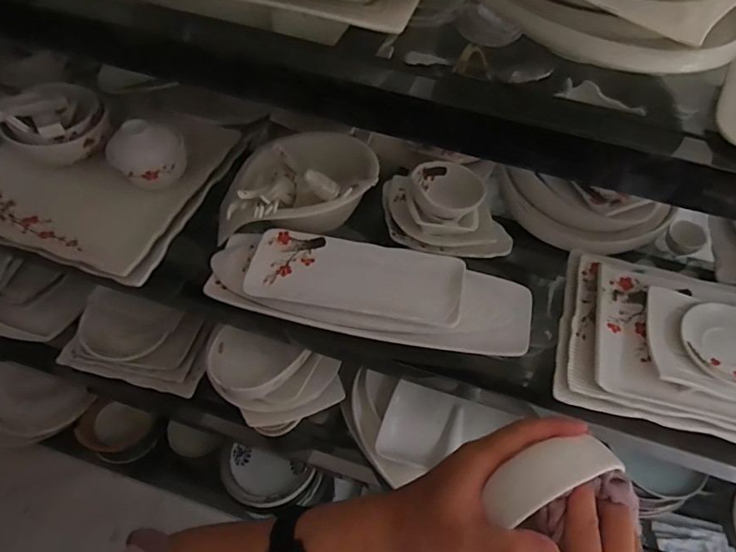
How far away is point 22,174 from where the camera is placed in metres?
0.83

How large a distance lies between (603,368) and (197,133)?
2.451 feet

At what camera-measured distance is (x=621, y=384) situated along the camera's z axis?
1.815ft

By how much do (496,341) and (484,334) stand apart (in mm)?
20

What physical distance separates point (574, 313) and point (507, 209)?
9.99 inches

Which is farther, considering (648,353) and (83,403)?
(83,403)

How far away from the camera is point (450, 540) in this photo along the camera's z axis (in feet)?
0.97

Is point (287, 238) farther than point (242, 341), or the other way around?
point (242, 341)

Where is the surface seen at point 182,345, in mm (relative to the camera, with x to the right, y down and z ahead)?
(-390, 154, 1058)

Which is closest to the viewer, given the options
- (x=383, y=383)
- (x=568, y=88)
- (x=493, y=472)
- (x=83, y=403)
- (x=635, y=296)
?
(x=493, y=472)

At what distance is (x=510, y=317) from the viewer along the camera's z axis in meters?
0.67

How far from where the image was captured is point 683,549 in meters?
1.12

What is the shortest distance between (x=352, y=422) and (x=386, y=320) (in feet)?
1.09

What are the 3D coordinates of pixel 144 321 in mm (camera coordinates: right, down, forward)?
(-476, 104, 1083)

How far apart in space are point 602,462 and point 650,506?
28.52 inches

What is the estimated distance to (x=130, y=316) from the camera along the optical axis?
108.4 centimetres

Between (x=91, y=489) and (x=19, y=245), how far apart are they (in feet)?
4.32

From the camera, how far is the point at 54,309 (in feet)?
3.97

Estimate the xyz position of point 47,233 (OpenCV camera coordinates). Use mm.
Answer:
(-475, -59, 775)

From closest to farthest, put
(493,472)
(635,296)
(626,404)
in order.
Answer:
(493,472) < (626,404) < (635,296)

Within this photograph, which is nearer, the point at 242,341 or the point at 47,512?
the point at 242,341

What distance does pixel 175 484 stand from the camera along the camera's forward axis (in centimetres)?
169.6

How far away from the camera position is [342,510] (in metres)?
0.36
